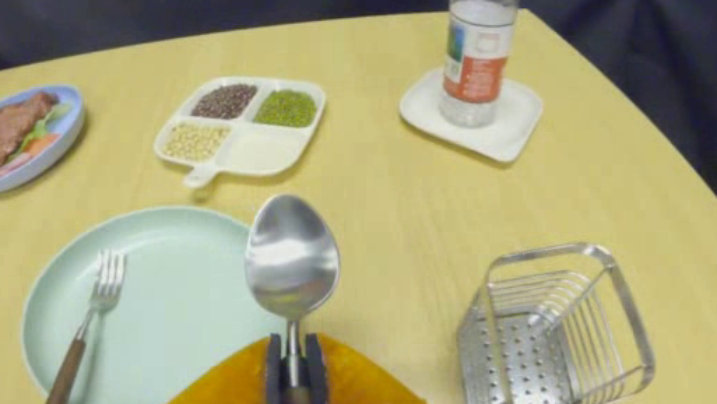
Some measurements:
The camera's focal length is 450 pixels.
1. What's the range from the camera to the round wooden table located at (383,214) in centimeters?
37.7
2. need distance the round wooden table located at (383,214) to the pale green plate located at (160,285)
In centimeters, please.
19.2
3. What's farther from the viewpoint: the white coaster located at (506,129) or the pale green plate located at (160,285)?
white coaster
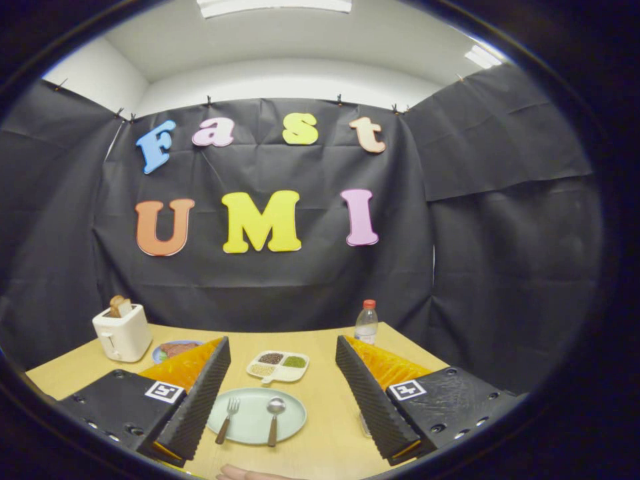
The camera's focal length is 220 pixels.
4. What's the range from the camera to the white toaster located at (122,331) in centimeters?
31.2
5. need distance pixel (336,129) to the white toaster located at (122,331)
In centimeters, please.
138.9
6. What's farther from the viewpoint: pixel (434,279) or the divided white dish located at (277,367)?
pixel (434,279)
